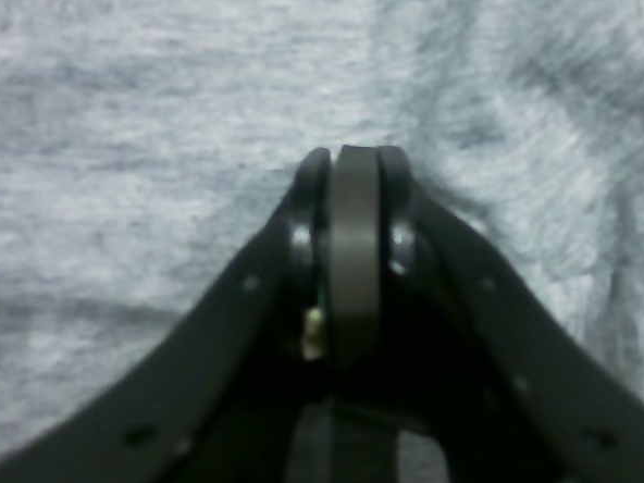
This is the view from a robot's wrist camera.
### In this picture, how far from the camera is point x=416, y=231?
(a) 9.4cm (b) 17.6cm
a

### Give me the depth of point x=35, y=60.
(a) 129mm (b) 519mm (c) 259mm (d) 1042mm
a

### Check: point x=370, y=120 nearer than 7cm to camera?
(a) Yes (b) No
b

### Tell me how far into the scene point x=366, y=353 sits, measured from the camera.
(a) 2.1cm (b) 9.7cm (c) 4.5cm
b

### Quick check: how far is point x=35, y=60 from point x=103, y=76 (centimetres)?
1.3cm

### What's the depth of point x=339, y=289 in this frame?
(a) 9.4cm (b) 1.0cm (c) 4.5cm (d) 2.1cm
a

